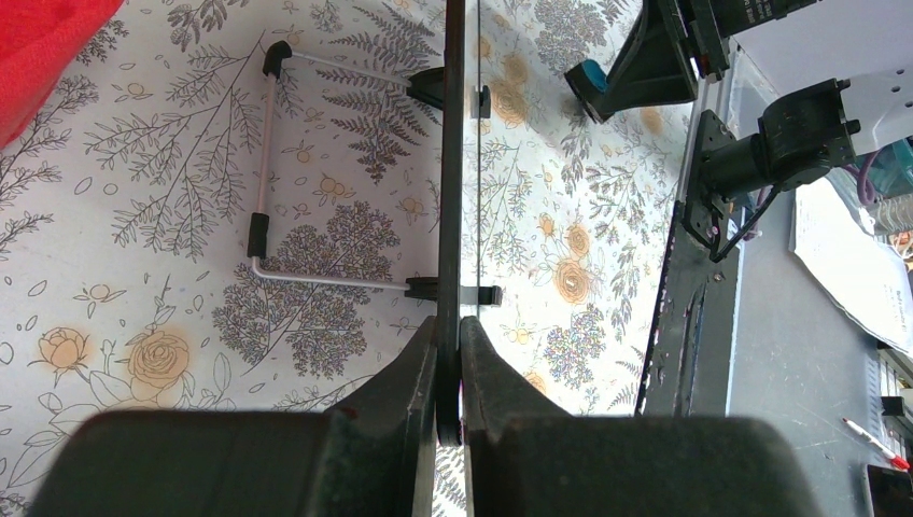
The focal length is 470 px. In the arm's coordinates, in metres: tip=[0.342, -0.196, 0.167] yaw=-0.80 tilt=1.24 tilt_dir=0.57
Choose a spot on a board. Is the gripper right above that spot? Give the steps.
Board: at (452, 162)
Spot straight below the gripper: (321, 363)
Offset right in the picture ≈ -0.020 m (measured in the arm's xy plane; from this camera angle, the point appears right of the landing spot)
Offset up in the picture ≈ 0.035 m
Picture right, in the arm's axes = (cos(yaw), sin(yaw)) = (cos(-0.80), sin(-0.80)) = (0.697, -0.717)
Picture up, in the arm's axes = (-sin(yaw), cos(yaw)) = (0.717, 0.697)
Move = offset right * picture right + offset up * picture up = -0.020 * (0.697, -0.717) + 0.035 * (0.717, 0.697) = (0.011, 0.039) m
New position = tip + move = (0.342, -0.196) + (0.011, 0.039) = (0.353, -0.157) m
Distance to move = sqrt(0.011^2 + 0.039^2) = 0.041 m
Lined up (within 0.02 m)? 0.041 >= 0.02, so no
